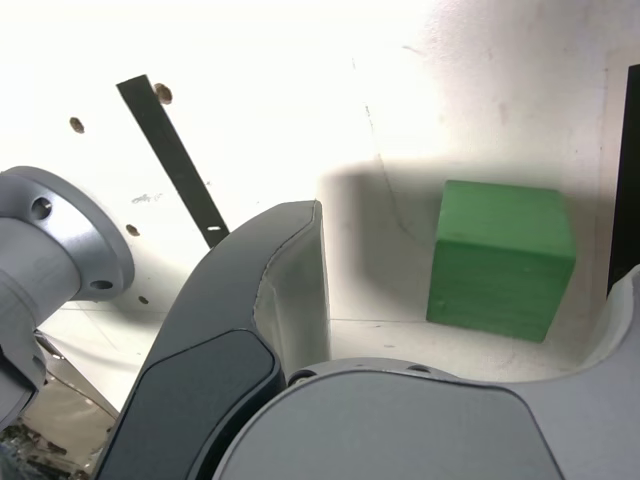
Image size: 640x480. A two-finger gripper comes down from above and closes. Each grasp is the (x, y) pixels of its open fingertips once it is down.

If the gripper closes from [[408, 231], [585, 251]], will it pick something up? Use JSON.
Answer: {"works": true}

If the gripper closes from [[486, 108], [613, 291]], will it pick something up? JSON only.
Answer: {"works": false, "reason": "slips"}

